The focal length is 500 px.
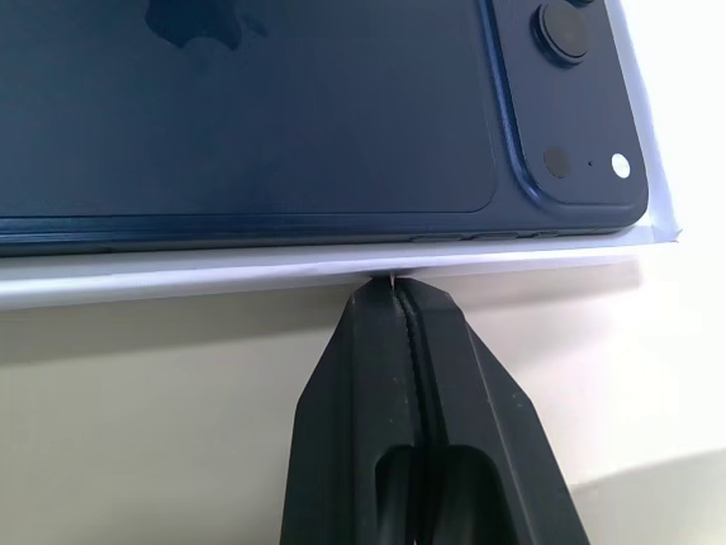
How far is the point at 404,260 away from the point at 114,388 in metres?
0.06

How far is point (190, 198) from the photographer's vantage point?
73 mm

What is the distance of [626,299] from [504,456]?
0.351 feet

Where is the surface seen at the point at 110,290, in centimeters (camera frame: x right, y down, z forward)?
(-3.7, 0.3, 7.2)

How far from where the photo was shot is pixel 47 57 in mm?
69

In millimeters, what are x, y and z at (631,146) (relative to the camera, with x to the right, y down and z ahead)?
(67, -32, 125)

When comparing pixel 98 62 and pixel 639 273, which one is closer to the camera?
pixel 98 62

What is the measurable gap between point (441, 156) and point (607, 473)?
0.311 feet

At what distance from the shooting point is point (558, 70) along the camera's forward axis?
0.385 feet

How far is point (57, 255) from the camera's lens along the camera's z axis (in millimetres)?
69

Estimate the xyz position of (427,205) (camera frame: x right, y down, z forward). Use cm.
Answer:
(1.2, -1.2, 9.2)

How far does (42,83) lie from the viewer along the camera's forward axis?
0.223 feet

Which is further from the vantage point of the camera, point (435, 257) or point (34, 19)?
point (435, 257)

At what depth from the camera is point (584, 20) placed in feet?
0.41

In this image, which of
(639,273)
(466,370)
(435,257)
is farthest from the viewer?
(639,273)

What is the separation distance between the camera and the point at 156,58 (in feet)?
0.25

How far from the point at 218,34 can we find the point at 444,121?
4.5 cm

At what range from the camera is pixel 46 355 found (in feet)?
0.27

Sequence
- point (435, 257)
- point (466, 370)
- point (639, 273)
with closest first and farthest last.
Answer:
1. point (466, 370)
2. point (435, 257)
3. point (639, 273)

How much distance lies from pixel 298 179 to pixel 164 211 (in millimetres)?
21

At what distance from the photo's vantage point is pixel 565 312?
5.23 inches

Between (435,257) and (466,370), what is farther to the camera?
(435,257)
